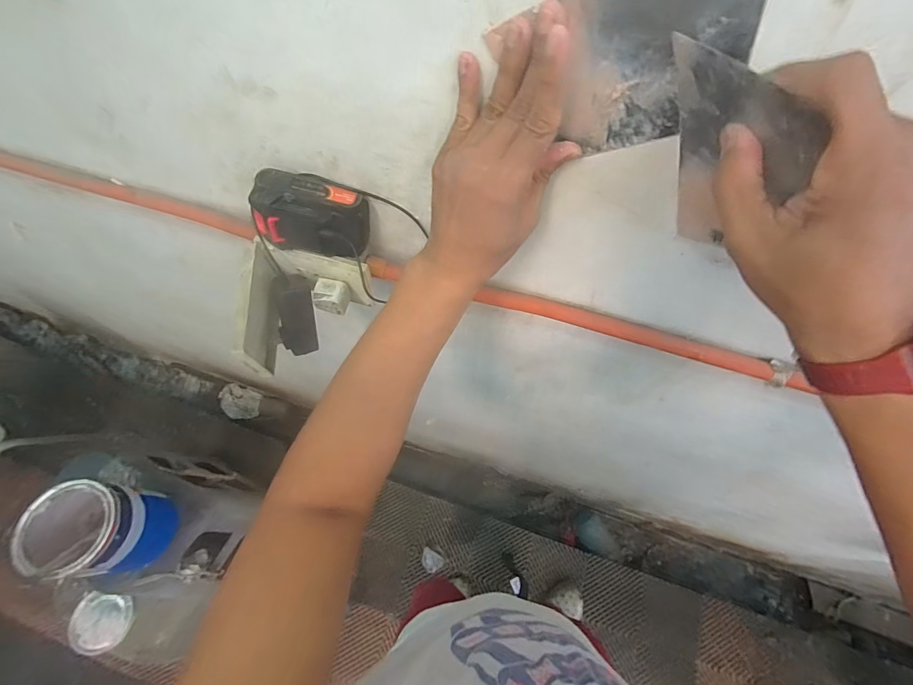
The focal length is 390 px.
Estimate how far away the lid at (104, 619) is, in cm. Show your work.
Edge pixels: (68, 623), (132, 623)
Physical size ≈ 17.2 cm
Apparent size = 132 - 68 = 64 px
Depth = focal length * physical size / apparent size = 390 * 17.2 / 64 = 104.8 cm
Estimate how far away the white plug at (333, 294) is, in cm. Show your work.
Edge pixels: (311, 296), (350, 296)
Physical size ≈ 4.5 cm
Apparent size = 350 - 311 = 39 px
Depth = focal length * physical size / apparent size = 390 * 4.5 / 39 = 45.0 cm
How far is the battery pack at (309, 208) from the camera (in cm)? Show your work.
Edge pixels: (249, 204), (371, 222)
Physical size ≈ 13.1 cm
Apparent size = sqrt((371 - 249)^2 + (222 - 204)^2) = 123 px
Depth = focal length * physical size / apparent size = 390 * 13.1 / 123 = 41.5 cm
